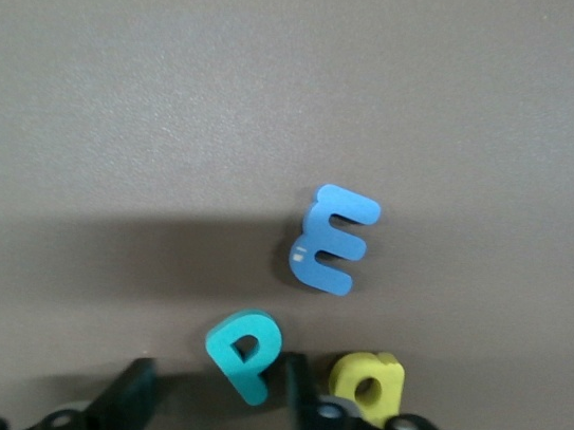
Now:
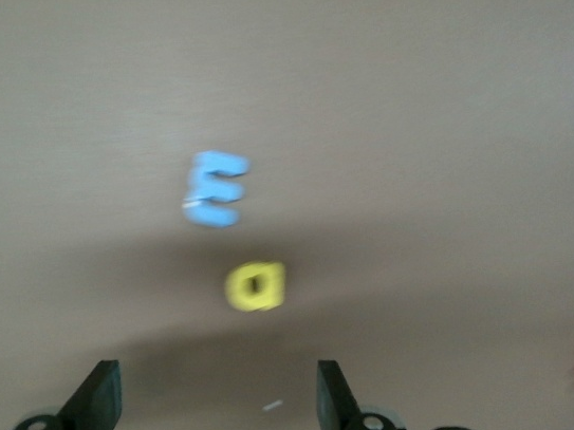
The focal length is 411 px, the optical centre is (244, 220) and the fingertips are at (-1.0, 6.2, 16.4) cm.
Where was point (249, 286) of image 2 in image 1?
[364, 391]
